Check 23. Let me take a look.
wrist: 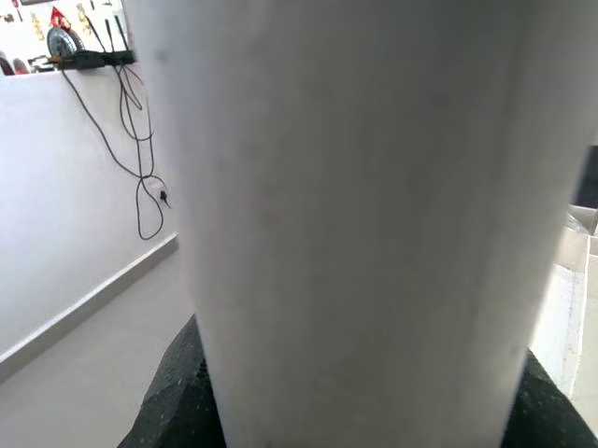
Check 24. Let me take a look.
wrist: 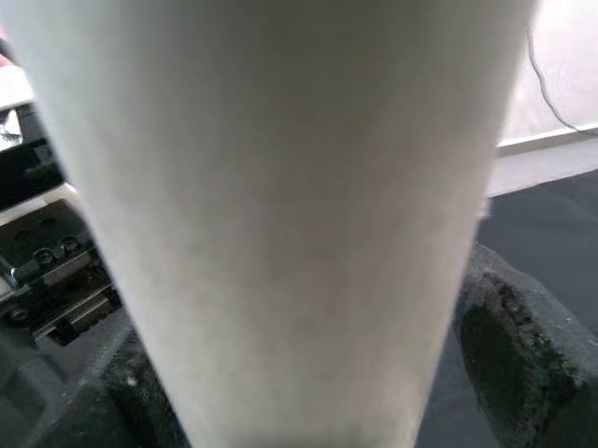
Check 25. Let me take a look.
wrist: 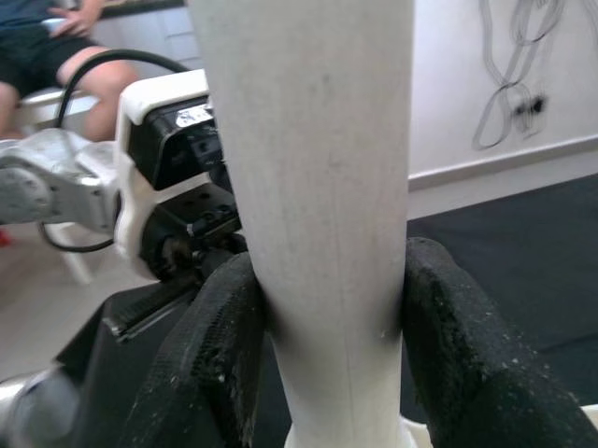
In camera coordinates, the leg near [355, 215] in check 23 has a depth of 49 millimeters.
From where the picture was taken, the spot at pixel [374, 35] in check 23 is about 42 millimeters away.
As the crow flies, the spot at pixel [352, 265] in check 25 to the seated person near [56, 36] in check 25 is 1259 millimeters.
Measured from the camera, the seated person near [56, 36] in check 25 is 1024 millimeters away.
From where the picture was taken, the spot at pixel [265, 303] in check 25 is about 83 millimeters away.
